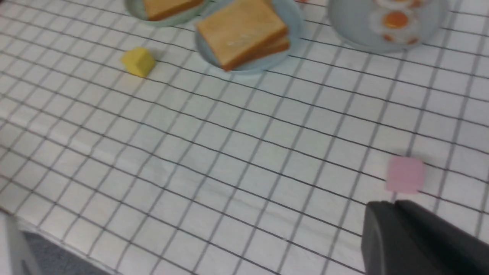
Suppose a toy car drives from the yellow block at (138, 60) straight to the photo's left side. Does it have to cross the middle of the photo?
=> no
Would nudging the toast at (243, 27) leftward in the camera's view give it more room from the egg at (394, 24)?
=> yes
A tray lid slides in from the camera's right side. Which is hidden last: the toast or the yellow block at (138, 60)?
=> the yellow block
To find the pink block at (406, 167) in a copy of this photo rotated 180 degrees, should you look on the right or left?
=> left
After turning this image 90 degrees to the left, is the egg at (394, 24) in the top or bottom half?
=> top
